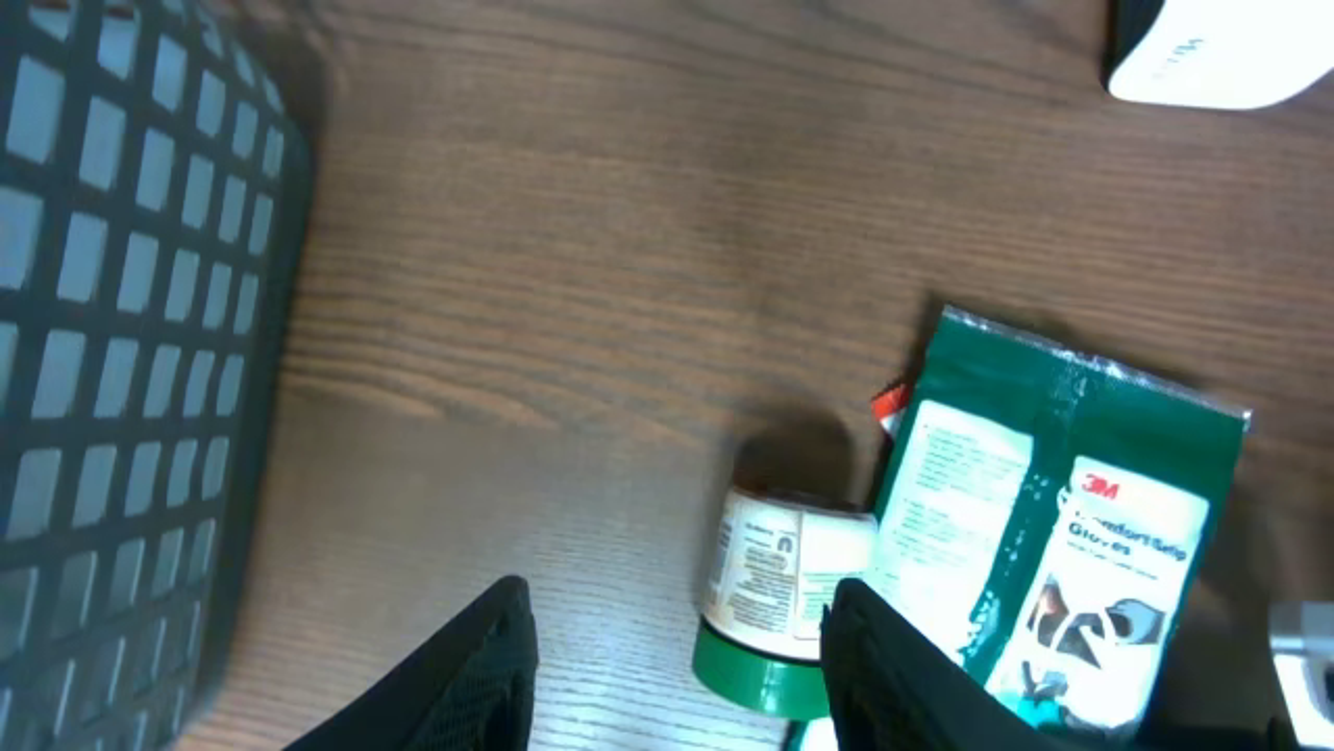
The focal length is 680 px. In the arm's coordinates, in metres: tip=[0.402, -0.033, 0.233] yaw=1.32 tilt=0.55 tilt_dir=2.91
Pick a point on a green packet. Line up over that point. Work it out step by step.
Green packet: pixel (1049, 503)
Spot straight below the gripper: (675, 492)
Gap right in the picture ≈ 0.165 m
Gap up in the picture ≈ -0.001 m
Picture right, in the arm's axes = (cos(yaw), sin(yaw)) = (cos(1.32), sin(1.32)) = (0.248, 0.969)
Picture up, in the arm's axes = (-sin(yaw), cos(yaw)) = (-0.969, 0.248)
Move = gap right * picture right + gap up * picture up = 0.165 * (0.248, 0.969) + (-0.001) * (-0.969, 0.248) = (0.042, 0.160) m
New position = tip + move = (0.402, -0.033) + (0.042, 0.160) = (0.444, 0.127) m
Distance to move = sqrt(0.042^2 + 0.160^2) = 0.165 m
Lined up to begin with (within 0.02 m)? 0.165 >= 0.02, so no
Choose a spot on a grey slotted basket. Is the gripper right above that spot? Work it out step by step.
Grey slotted basket: pixel (155, 159)
Spot straight below the gripper: (675, 492)
Gap right in the picture ≈ -0.179 m
Gap up in the picture ≈ 0.119 m
Picture right, in the arm's axes = (cos(yaw), sin(yaw)) = (cos(1.32), sin(1.32)) = (0.248, 0.969)
Picture up, in the arm's axes = (-sin(yaw), cos(yaw)) = (-0.969, 0.248)
Move = gap right * picture right + gap up * picture up = -0.179 * (0.248, 0.969) + 0.119 * (-0.969, 0.248) = (-0.160, -0.144) m
New position = tip + move = (0.402, -0.033) + (-0.160, -0.144) = (0.242, -0.177) m
Distance to move = sqrt((-0.160)^2 + (-0.144)^2) = 0.215 m
Lined up (within 0.02 m)? 0.215 >= 0.02, so no
